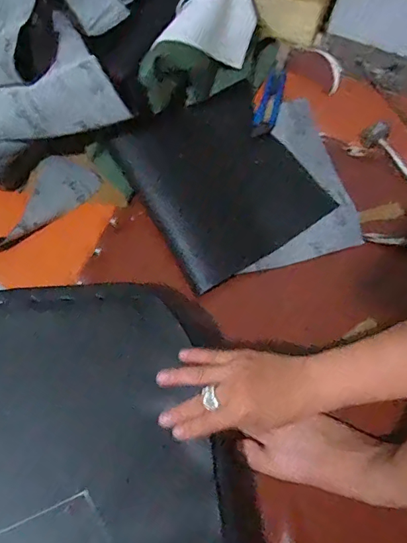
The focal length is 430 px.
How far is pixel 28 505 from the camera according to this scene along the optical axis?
41.0cm

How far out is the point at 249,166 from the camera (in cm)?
71.4

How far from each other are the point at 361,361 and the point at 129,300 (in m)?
0.26

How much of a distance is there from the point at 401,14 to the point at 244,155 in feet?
1.07

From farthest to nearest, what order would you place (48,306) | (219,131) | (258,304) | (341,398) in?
1. (219,131)
2. (258,304)
3. (48,306)
4. (341,398)

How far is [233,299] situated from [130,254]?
0.572ft

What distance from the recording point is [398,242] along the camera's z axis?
27.08 inches

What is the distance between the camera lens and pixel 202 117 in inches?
28.05

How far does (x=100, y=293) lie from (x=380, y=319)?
0.40 m

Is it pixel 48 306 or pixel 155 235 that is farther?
pixel 155 235

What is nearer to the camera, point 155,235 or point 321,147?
point 155,235

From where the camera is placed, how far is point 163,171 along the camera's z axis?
0.68m

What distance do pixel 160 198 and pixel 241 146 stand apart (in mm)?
156

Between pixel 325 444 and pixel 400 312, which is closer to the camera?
pixel 325 444

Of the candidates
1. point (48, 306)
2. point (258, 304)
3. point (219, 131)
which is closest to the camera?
point (48, 306)

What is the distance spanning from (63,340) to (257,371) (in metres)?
0.23

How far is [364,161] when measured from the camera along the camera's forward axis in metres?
0.74

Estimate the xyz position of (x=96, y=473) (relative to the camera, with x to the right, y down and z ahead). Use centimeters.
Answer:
(-11.6, 22.2, 43.4)

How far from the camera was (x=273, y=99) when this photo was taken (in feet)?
2.43

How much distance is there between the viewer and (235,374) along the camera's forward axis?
456 mm

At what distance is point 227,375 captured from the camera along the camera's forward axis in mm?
457

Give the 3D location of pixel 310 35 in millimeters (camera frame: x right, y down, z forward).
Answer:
(161, -364, 781)

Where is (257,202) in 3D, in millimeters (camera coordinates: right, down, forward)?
(76, -97, 697)
